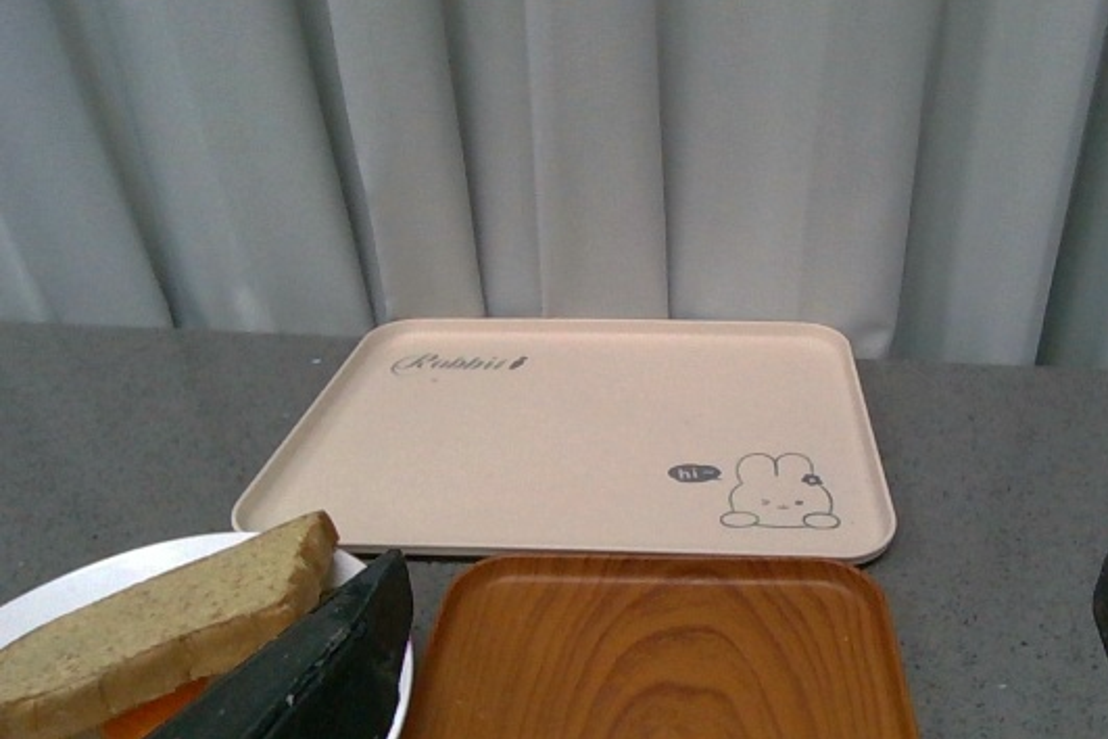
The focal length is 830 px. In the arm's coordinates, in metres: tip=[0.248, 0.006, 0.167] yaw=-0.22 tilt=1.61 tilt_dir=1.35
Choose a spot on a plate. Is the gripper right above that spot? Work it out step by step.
Plate: at (113, 573)
Spot straight below the gripper: below the image
Gap right in the image ~ -0.286 m
Gap up in the image ~ 0.234 m
Image right, in the arm's axes = (cos(yaw), sin(yaw)) = (cos(-0.22), sin(-0.22)) = (0.976, -0.218)
Image up, in the arm's axes = (-sin(yaw), cos(yaw)) = (0.218, 0.976)
Move = gap right * image right + gap up * image up = -0.286 * (0.976, -0.218) + 0.234 * (0.218, 0.976) = (-0.228, 0.291) m
Goal = tip + move = (0.248, 0.006) + (-0.228, 0.291) = (0.020, 0.297) m
Length of the move = sqrt((-0.228)**2 + 0.291**2) = 0.370 m
Lined up (within 0.02 m)? 0.370 >= 0.02, so no
